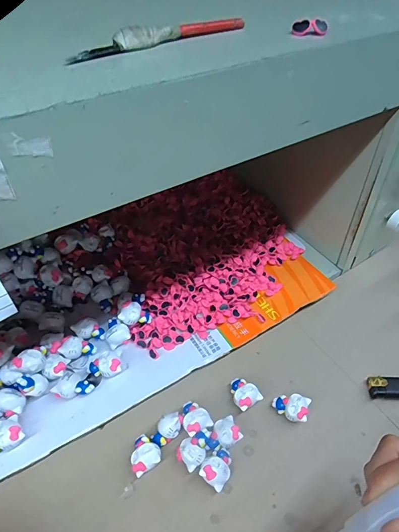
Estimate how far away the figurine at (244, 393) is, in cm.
37.1
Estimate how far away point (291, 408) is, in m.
0.353
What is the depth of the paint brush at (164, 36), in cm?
21.8
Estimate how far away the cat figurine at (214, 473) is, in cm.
32.4
